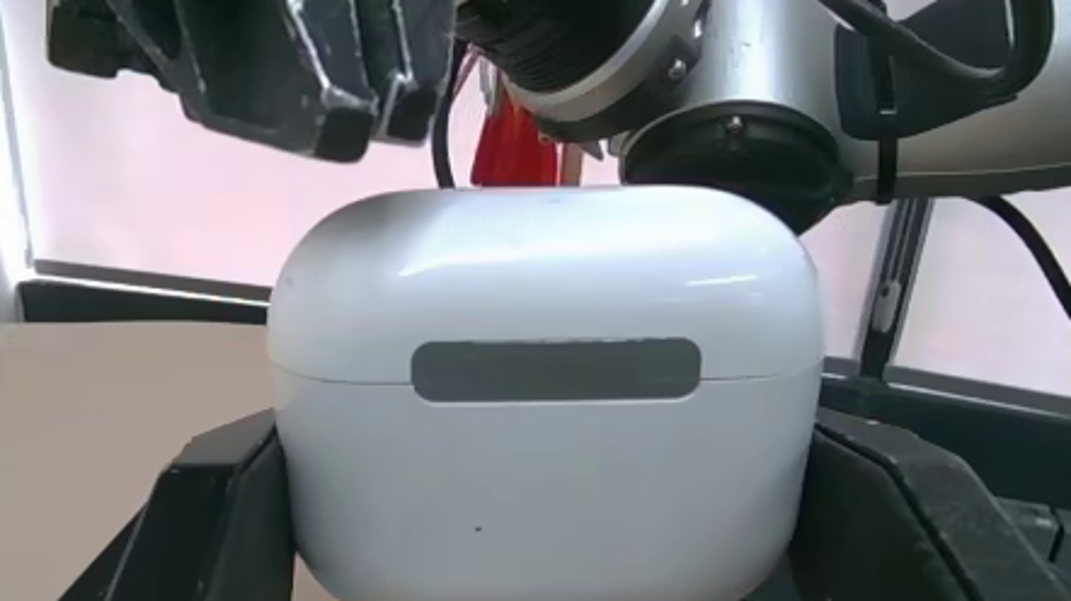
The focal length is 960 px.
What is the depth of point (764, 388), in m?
0.084
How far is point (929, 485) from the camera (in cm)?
7.8
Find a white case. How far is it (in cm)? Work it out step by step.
Position in the image: (517, 444)
Edge pixels: (278, 407), (816, 401)
Size in the image = sqrt((816 - 278)^2 + (407 - 401)^2) = 538 px
Physical size ≈ 4.9 cm
Depth = focal length * physical size / size in the image = 960 * 4.9 / 538 = 8.7 cm
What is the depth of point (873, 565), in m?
0.079
